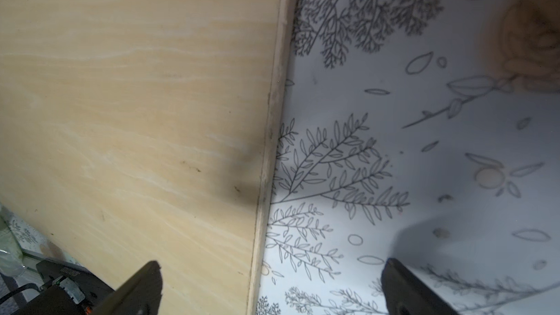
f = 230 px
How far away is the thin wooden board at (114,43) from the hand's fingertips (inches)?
About 5.5 inches.
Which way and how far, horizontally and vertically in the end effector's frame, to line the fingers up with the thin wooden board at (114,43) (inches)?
Left: 3.5 inches and up: 3.0 inches.
